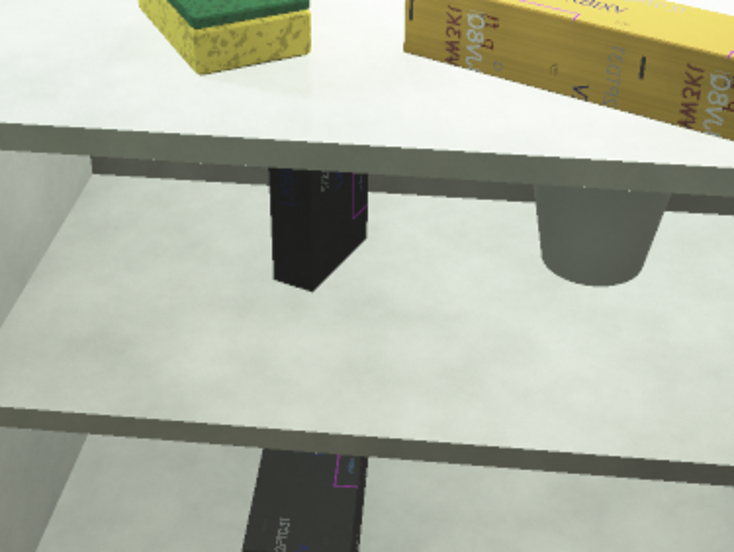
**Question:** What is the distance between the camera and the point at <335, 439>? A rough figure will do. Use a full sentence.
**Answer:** The point at <335, 439> appears at a camera distance of 25 inches.

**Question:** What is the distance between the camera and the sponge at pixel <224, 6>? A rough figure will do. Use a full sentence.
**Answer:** The sponge at pixel <224, 6> appears at a camera distance of 23 inches.

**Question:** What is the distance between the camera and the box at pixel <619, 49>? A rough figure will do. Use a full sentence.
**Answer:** The box at pixel <619, 49> appears at a camera distance of 21 inches.

